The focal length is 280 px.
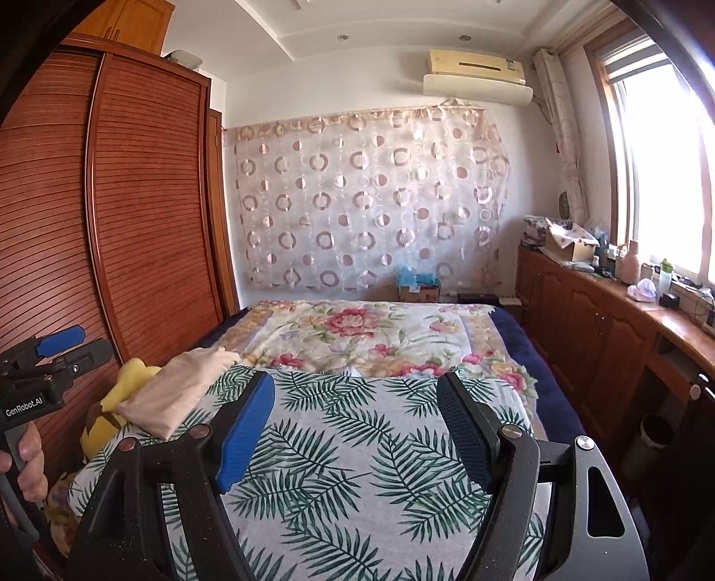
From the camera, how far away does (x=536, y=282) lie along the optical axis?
5.409 ft

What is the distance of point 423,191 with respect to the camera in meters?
1.88

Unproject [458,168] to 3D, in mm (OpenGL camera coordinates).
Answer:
(749, 993, -1758)

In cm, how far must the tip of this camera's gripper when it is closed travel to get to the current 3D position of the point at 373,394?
33.8

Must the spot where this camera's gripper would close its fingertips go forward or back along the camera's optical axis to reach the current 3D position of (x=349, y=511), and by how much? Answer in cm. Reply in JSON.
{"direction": "forward", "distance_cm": 11.5}

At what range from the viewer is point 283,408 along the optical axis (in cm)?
42.1

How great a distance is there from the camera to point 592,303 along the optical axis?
1012mm

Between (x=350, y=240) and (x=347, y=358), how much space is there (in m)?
1.27

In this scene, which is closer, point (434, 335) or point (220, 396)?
point (220, 396)

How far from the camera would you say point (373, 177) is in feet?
6.19

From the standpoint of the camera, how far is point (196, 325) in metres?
1.17

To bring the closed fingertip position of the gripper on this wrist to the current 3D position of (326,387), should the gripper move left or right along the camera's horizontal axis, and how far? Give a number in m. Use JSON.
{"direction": "left", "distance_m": 0.053}

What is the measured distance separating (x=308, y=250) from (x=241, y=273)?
26.46 inches

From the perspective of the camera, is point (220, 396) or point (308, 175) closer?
point (220, 396)

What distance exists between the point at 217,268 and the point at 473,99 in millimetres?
2143

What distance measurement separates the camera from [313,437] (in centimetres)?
36.1

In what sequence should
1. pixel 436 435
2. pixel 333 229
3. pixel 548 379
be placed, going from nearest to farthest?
pixel 436 435 → pixel 548 379 → pixel 333 229

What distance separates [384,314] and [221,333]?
799mm

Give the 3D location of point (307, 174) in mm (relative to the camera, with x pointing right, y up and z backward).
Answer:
(-376, 991, -1931)

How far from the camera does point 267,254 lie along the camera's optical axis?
86.78 inches

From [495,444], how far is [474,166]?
84.08 inches

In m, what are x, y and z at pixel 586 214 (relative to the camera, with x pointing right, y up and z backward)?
(1.609, 0.625, -1.353)

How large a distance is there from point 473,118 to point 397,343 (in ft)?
5.82

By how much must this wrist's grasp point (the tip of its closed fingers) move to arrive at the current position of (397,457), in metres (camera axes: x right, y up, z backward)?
(0.053, -0.164, -0.188)

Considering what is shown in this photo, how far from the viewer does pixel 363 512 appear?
9.53 inches

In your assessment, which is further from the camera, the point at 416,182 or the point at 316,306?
the point at 416,182

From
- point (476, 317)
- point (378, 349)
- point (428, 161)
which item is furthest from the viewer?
point (428, 161)
